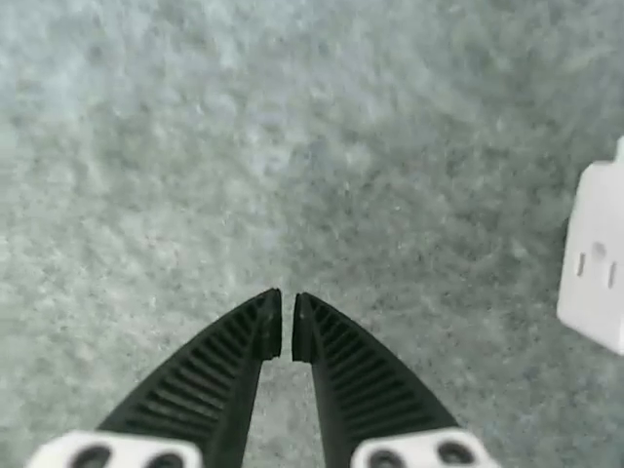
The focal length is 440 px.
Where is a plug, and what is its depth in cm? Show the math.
Position in the image: (590, 304)
Edge pixels: (590, 165), (590, 338)
Size in the image = 338 - 165 = 173 px
Physical size: about 5.0 cm
Depth = focal length * physical size / size in the image = 440 * 5.0 / 173 = 12.7 cm
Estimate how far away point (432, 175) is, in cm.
13.5
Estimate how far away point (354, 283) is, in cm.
14.1
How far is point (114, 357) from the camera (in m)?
0.14
